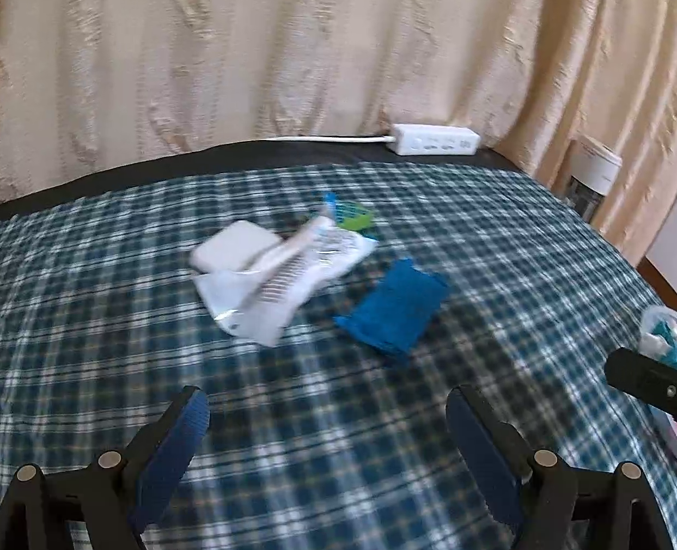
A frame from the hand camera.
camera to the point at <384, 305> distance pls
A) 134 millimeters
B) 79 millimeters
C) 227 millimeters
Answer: C
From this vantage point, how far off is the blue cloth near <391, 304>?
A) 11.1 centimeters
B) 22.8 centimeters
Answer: B
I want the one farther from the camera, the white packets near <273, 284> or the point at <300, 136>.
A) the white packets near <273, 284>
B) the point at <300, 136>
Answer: B
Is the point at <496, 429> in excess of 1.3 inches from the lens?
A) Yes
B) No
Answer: A
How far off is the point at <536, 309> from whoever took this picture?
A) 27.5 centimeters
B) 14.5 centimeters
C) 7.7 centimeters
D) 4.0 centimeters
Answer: A
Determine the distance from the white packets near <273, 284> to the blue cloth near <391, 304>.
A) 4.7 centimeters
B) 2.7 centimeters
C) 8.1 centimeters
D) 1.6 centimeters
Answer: C
